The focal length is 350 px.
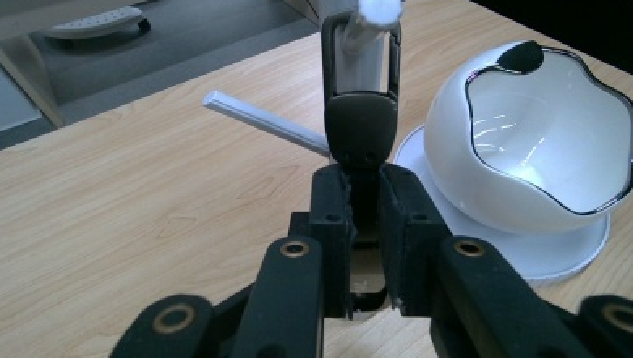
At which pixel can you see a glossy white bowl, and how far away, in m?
(541,141), 0.277 m

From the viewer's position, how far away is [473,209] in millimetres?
230

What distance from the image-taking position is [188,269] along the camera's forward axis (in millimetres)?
263

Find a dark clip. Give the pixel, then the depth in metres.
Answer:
(360, 101), 0.091 metres

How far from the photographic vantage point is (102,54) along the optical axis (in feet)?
5.120

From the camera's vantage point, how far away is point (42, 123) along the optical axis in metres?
1.235

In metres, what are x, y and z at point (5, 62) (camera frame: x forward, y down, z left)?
(1.078, -0.354, 0.941)

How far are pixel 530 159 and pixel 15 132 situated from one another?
152.8 centimetres

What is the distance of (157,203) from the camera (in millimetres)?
303

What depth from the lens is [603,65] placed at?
1.310 ft

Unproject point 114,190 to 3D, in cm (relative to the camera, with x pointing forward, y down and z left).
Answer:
(31.4, 1.0, 17.9)

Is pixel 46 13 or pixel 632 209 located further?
pixel 46 13

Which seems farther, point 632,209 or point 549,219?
point 632,209

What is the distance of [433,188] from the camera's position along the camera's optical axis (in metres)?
0.284

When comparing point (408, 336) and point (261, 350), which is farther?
point (408, 336)

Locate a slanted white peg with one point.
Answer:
(369, 21)

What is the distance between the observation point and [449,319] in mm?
72

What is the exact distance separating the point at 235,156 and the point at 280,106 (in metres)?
0.080

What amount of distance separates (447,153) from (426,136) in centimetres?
3.5

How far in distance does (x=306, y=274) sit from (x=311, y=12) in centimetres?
175.4
